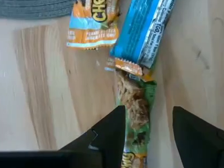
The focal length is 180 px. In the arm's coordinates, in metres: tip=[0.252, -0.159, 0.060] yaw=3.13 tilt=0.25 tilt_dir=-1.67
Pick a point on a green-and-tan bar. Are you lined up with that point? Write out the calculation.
Green-and-tan bar: pixel (135, 114)
Going straight down, the gripper lands at: (143, 99)
Offset right in the picture ≈ -0.007 m
Offset up in the picture ≈ -0.014 m
Picture right, in the arm's axes = (cos(yaw), sin(yaw)) = (cos(3.13), sin(3.13)) = (-1.000, 0.012)
Picture up, in the arm's axes = (-sin(yaw), cos(yaw)) = (-0.012, -1.000)
Move = offset right × picture right + offset up × picture up = -0.007 × (-1.000, 0.012) + (-0.014) × (-0.012, -1.000) = (0.007, 0.014) m
Target = tip + move = (0.252, -0.159) + (0.007, 0.014) = (0.259, -0.145) m
Distance to move = √(0.007² + 0.014²) = 0.016 m
Lined up (within 0.02 m)? 0.016 < 0.02, so yes
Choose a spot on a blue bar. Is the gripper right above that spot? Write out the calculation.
Blue bar: pixel (144, 22)
Going straight down, the gripper lands at: (143, 99)
Offset right in the picture ≈ 0.000 m
Offset up in the picture ≈ 0.064 m
Picture right, in the arm's axes = (cos(yaw), sin(yaw)) = (cos(3.13), sin(3.13)) = (-1.000, 0.012)
Picture up, in the arm's axes = (-sin(yaw), cos(yaw)) = (-0.012, -1.000)
Move = offset right × picture right + offset up × picture up = 0.000 × (-1.000, 0.012) + 0.064 × (-0.012, -1.000) = (-0.001, -0.064) m
Target = tip + move = (0.252, -0.159) + (-0.001, -0.064) = (0.251, -0.223) m
Distance to move = √((-0.001)² + (-0.064)²) = 0.064 m
Lined up (within 0.02 m)? 0.064 ≥ 0.02, so no
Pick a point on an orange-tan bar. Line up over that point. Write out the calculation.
Orange-tan bar: pixel (92, 11)
Going straight down, the gripper lands at: (143, 99)
Offset right in the picture ≈ -0.040 m
Offset up in the picture ≈ 0.070 m
Picture right, in the arm's axes = (cos(yaw), sin(yaw)) = (cos(3.13), sin(3.13)) = (-1.000, 0.012)
Picture up, in the arm's axes = (-sin(yaw), cos(yaw)) = (-0.012, -1.000)
Move = offset right × picture right + offset up × picture up = -0.040 × (-1.000, 0.012) + 0.070 × (-0.012, -1.000) = (0.039, -0.070) m
Target = tip + move = (0.252, -0.159) + (0.039, -0.070) = (0.291, -0.229) m
Distance to move = √(0.039² + (-0.070)²) = 0.080 m
Lined up already (within 0.02 m)? 0.080 ≥ 0.02, so no
